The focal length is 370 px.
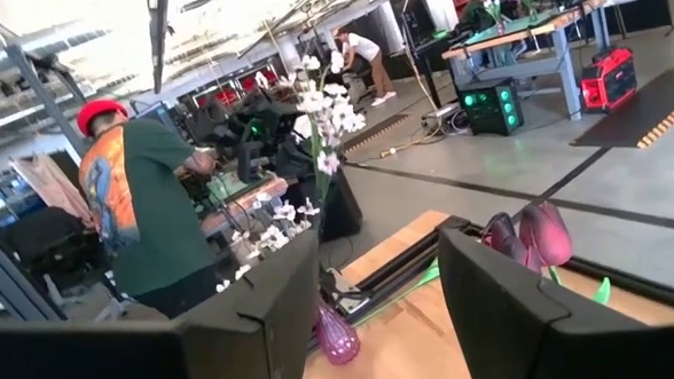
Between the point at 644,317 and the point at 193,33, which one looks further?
the point at 193,33

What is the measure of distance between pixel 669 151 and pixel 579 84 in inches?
39.70

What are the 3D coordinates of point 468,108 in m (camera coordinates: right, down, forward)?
(1.299, -0.805, 3.629)

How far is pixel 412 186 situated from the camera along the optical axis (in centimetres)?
325.6

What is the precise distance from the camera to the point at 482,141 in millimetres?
3470

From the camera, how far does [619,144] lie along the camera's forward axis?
7.954ft

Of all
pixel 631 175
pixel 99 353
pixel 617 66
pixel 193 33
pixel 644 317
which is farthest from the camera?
pixel 193 33

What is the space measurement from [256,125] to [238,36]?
4.914 m

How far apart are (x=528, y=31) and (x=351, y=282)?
2903mm

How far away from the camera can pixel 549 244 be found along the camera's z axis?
257mm

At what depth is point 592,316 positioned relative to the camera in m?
0.058

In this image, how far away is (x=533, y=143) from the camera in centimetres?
299.9

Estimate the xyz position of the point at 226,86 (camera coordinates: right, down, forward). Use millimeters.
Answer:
(-1506, -1410, 5060)

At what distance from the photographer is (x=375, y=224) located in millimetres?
2917

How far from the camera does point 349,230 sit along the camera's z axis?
2.920 meters

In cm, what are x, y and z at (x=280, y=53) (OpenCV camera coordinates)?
(-79.4, -191.9, 519.5)

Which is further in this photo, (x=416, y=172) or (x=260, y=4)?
(x=260, y=4)

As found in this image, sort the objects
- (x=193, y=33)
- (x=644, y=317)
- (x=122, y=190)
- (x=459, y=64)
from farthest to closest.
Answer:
1. (x=193, y=33)
2. (x=459, y=64)
3. (x=122, y=190)
4. (x=644, y=317)

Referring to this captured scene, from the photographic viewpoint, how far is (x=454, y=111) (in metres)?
4.009

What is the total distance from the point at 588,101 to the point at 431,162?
1361 mm

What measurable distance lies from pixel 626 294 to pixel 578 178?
6.857 feet

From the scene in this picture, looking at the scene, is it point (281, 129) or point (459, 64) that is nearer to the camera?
point (281, 129)

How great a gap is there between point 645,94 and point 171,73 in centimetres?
505.7
